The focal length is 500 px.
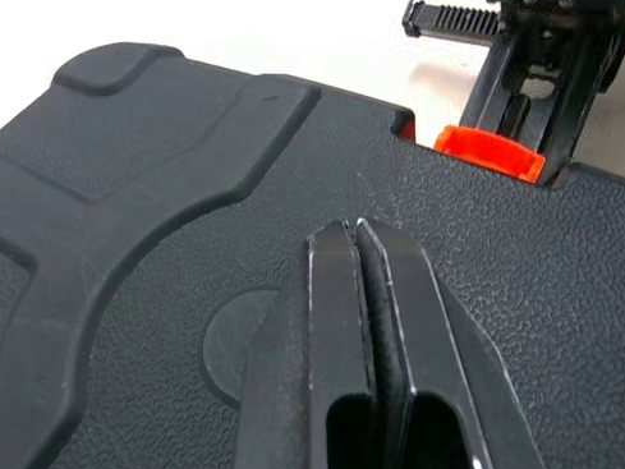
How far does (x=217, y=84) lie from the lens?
148mm

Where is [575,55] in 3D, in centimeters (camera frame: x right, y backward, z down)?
(8.0, -14.9, -5.4)

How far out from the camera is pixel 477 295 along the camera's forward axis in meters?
0.097

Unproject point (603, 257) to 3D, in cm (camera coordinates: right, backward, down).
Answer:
(5.9, -9.9, 0.5)

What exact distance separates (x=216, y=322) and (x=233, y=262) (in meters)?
0.014

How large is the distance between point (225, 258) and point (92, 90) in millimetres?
85

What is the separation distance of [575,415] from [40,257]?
0.374ft

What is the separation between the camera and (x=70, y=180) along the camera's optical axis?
0.132 m

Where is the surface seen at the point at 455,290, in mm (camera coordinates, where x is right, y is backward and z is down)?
(28, -99, 11)

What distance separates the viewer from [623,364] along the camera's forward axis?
0.086 metres

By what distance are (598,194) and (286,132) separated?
2.94 inches

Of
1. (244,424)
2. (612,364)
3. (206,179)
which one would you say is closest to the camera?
(244,424)

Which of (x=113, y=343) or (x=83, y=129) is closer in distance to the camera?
(x=113, y=343)

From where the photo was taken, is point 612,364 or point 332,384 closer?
point 332,384

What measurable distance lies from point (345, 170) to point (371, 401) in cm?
7.3

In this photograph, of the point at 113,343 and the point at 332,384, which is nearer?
the point at 332,384

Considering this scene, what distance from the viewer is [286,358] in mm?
62

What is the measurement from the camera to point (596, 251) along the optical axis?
0.327ft

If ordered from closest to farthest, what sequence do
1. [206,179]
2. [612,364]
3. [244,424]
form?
[244,424], [612,364], [206,179]

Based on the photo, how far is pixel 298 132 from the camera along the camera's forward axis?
130mm

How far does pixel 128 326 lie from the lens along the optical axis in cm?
10.0

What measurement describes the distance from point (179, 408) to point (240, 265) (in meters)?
0.031

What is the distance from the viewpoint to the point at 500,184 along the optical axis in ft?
0.370
